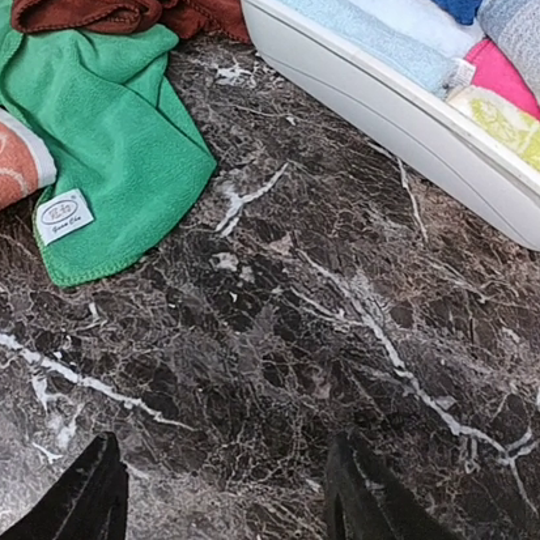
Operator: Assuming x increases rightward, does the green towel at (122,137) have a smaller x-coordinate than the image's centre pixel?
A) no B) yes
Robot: B)
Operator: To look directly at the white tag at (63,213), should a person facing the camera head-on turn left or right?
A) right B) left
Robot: A)
